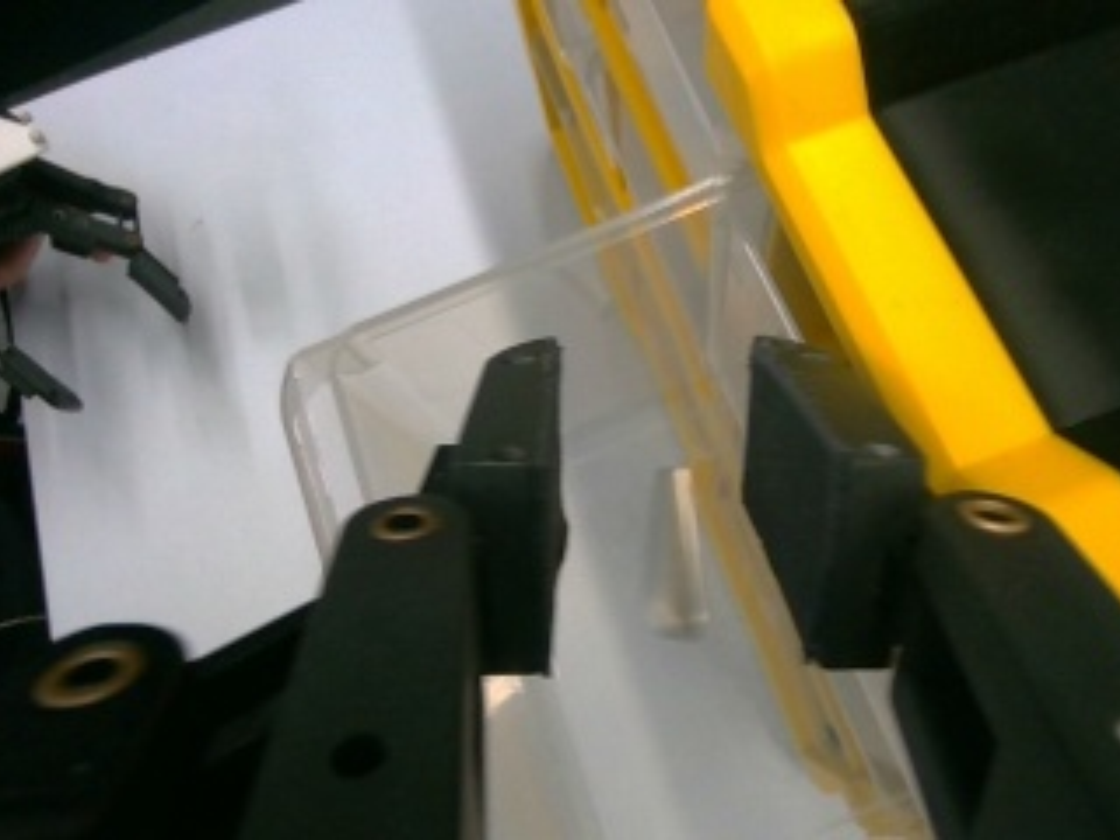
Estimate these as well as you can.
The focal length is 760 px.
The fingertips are 293 millimeters off the table.
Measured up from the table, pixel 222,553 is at 0 millimeters.
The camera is 402 millimeters above the table.
